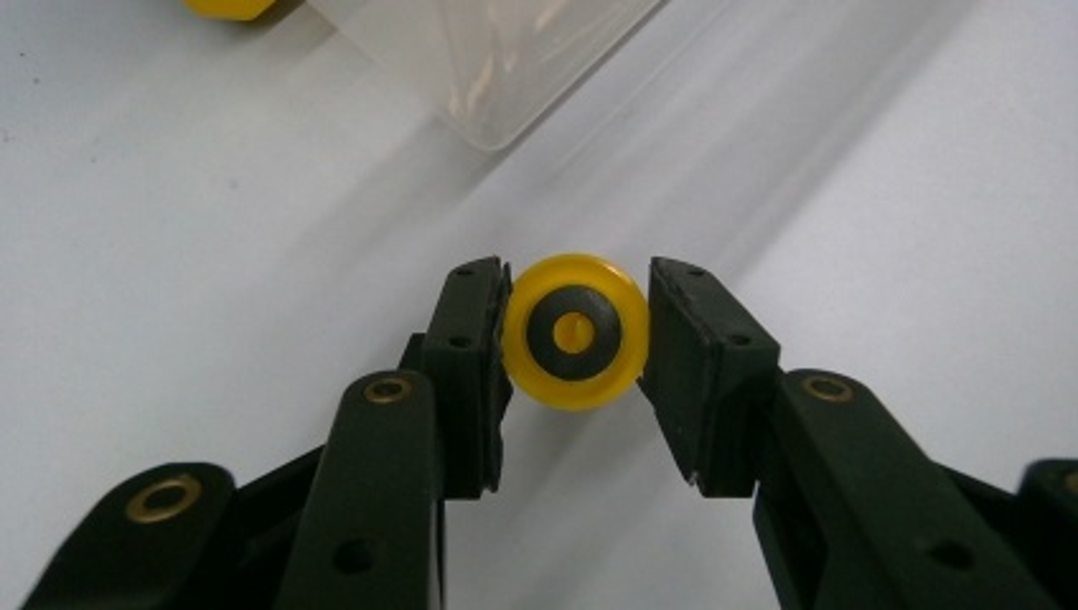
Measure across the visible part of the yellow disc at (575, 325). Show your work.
Actual span ~ 2.7 cm
Edges: (575, 255), (575, 410)
Span in the image = 410 - 255 = 155 px
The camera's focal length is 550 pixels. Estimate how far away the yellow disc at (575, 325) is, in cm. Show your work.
Distance = focal length * actual span / span in the image = 550 * 2.7 / 155 = 9.6 cm
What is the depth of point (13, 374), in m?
0.139
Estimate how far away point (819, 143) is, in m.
0.149
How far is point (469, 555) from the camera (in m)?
0.125
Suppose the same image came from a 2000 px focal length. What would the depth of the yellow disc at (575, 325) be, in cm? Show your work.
Distance = focal length * actual span / span in the image = 2000 * 2.7 / 155 = 34.8 cm
